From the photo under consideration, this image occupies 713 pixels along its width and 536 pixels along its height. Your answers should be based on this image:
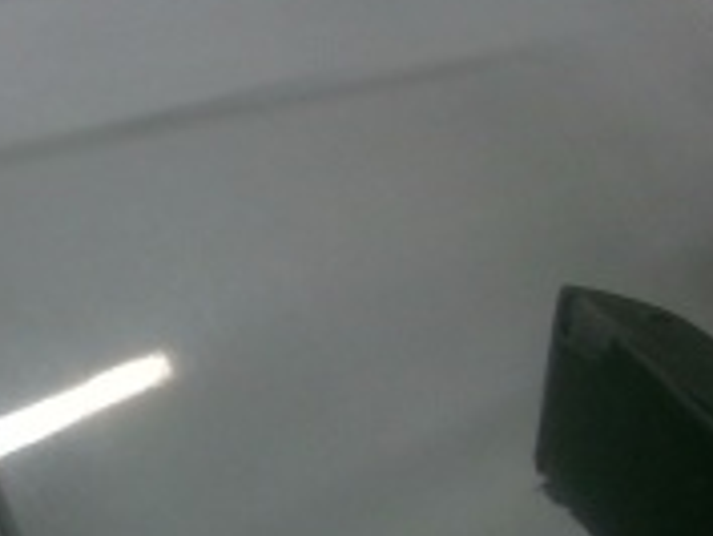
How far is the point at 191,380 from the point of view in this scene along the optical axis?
138 mm

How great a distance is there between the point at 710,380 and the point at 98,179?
11.4 cm

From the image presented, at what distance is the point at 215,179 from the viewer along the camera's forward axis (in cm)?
17.5

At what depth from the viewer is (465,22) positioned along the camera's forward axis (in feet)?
0.829

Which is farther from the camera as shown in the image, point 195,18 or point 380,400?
point 195,18

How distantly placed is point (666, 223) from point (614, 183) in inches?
0.60

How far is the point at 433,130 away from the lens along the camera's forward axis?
0.215 m

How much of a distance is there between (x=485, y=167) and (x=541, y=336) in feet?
0.152

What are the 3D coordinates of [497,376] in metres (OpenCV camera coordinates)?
(0.026, 0.021, 0.176)

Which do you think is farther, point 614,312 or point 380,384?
point 380,384

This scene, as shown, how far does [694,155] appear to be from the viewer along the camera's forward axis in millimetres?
257

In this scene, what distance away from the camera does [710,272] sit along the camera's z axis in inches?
8.87

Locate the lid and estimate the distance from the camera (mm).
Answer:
(275, 114), 195 mm

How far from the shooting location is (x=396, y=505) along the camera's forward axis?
5.56 inches

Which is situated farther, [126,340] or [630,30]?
[630,30]

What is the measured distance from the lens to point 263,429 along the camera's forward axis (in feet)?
0.454

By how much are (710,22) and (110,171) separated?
0.225m

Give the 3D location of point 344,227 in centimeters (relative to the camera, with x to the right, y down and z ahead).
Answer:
(-0.3, -0.8, 18.3)
